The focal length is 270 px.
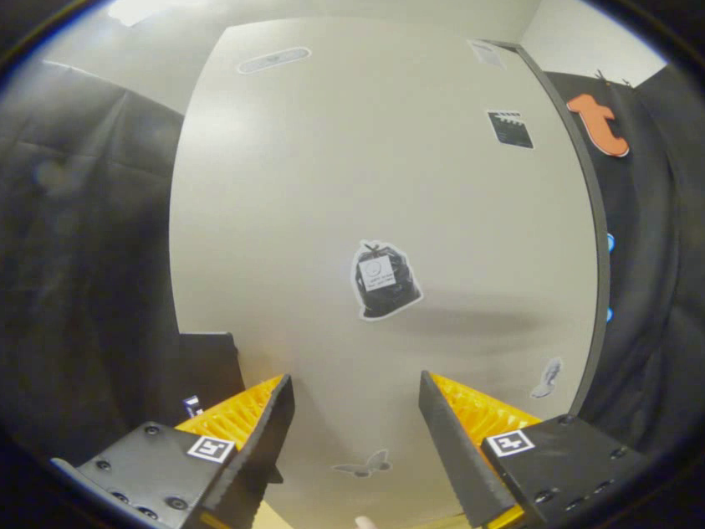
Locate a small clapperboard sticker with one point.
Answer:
(510, 129)

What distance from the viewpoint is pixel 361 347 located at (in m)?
0.150

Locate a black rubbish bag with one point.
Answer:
(385, 279)

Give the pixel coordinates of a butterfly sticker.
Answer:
(367, 469)

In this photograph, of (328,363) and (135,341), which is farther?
(135,341)

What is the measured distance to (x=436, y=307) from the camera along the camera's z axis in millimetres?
151

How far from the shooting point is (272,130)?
6.17 inches

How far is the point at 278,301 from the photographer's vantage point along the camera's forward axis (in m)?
0.151

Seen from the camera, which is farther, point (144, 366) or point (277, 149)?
point (144, 366)

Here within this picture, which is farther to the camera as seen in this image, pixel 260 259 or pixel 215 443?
pixel 260 259

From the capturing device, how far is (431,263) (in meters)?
0.153

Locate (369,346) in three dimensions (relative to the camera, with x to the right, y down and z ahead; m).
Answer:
(0.009, 0.054, 0.150)

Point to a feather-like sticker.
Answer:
(549,377)

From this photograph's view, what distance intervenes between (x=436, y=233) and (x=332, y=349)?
9.7 centimetres

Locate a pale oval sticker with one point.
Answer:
[273,59]

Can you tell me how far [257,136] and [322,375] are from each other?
0.587ft

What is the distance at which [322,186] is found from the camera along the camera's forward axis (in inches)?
6.10

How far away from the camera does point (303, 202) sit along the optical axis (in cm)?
15.4

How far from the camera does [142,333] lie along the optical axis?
1.945ft

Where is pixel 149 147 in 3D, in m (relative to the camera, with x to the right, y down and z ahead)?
(-0.661, -0.435, 0.624)

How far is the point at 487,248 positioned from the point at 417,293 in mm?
55

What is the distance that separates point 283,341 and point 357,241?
0.078 meters

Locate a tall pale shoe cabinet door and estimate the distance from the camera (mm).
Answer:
(336, 208), 154 mm
